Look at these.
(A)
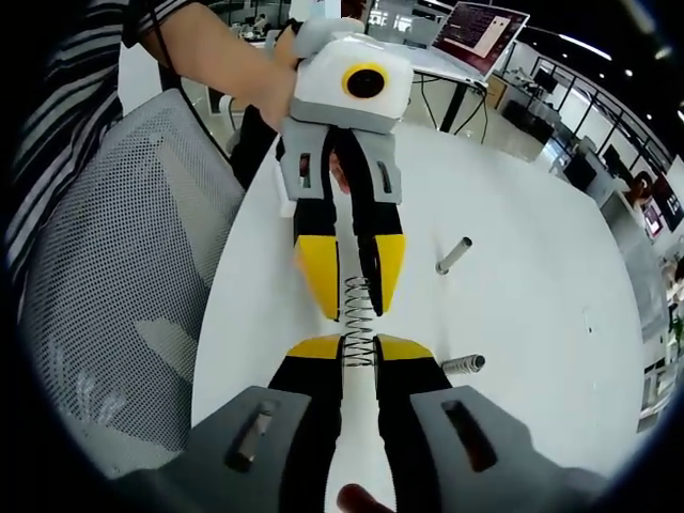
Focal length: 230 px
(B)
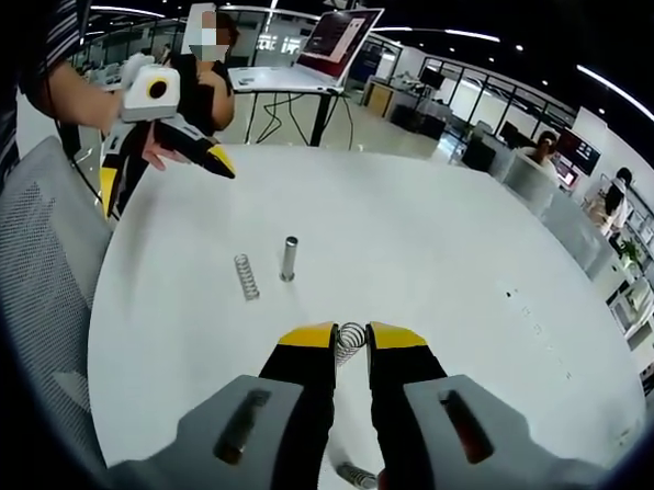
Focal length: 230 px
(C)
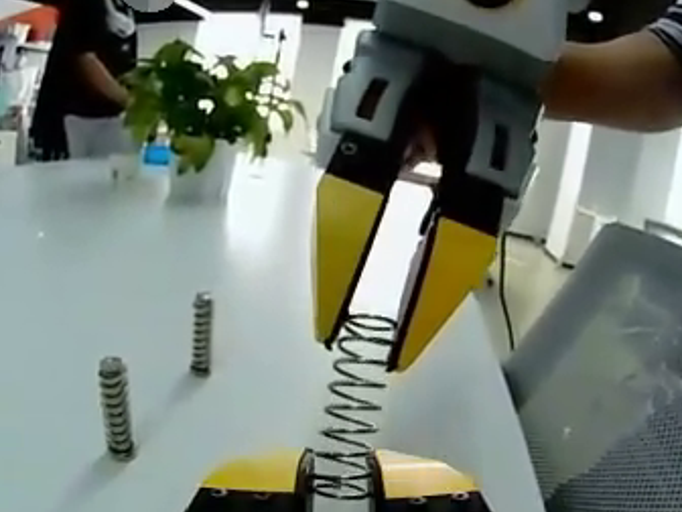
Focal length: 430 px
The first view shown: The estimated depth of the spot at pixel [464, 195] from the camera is 0.357m.
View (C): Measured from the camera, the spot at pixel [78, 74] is 1.163m away.
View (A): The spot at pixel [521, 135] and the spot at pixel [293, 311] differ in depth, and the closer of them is the spot at pixel [293, 311].
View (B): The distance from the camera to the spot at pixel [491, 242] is 0.461m.
